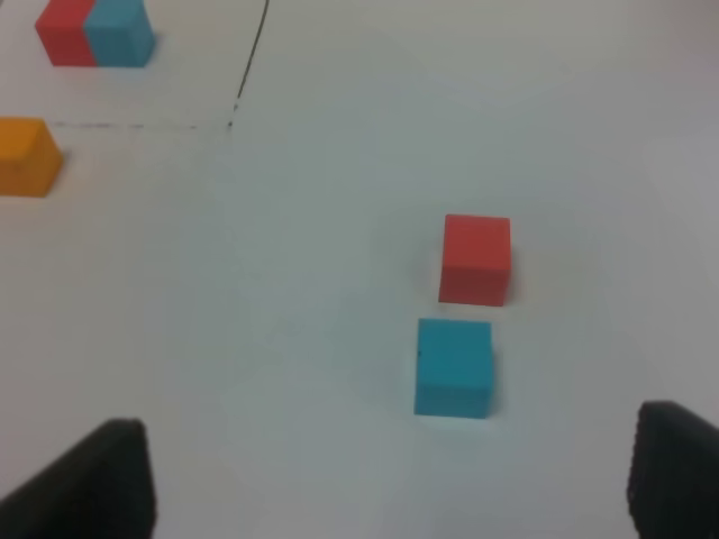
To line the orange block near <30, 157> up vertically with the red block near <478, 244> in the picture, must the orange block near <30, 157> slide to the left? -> No.
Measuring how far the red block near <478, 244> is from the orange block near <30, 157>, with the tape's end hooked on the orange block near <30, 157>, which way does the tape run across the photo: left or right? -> Right.
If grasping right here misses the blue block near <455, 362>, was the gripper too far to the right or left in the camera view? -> Left.
